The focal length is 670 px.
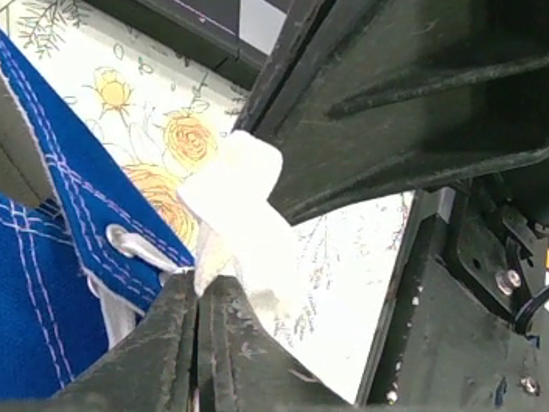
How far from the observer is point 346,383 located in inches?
10.73

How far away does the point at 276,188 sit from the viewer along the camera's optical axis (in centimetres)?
14.4

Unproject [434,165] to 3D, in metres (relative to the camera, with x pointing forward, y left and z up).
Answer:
(0.157, -0.036, 0.009)

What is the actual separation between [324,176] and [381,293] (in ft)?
0.57

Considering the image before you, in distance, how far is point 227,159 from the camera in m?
0.14

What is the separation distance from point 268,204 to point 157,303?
0.099 ft

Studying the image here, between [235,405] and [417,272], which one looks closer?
[235,405]

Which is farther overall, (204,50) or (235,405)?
(204,50)

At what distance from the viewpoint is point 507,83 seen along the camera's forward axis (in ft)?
0.51

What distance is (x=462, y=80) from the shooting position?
14.4 centimetres

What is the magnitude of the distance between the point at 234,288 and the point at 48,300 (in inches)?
1.80

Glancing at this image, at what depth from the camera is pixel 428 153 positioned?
0.16 meters

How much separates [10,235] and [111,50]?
0.479 ft

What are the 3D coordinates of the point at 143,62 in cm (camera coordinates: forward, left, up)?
(28.0, 5.6, 6.1)

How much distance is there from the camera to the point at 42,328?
0.14m

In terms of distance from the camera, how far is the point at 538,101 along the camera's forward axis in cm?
15.3

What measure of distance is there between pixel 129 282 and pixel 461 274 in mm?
242

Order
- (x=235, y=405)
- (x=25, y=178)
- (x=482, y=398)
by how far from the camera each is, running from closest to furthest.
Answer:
(x=235, y=405) → (x=25, y=178) → (x=482, y=398)

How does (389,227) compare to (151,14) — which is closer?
(151,14)

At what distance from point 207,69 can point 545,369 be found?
0.772 feet

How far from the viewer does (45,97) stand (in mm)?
165

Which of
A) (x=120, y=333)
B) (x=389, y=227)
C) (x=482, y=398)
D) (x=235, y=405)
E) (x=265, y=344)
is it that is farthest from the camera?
(x=389, y=227)

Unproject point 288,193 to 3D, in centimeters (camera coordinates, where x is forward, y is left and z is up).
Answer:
(14.7, -0.3, 0.3)
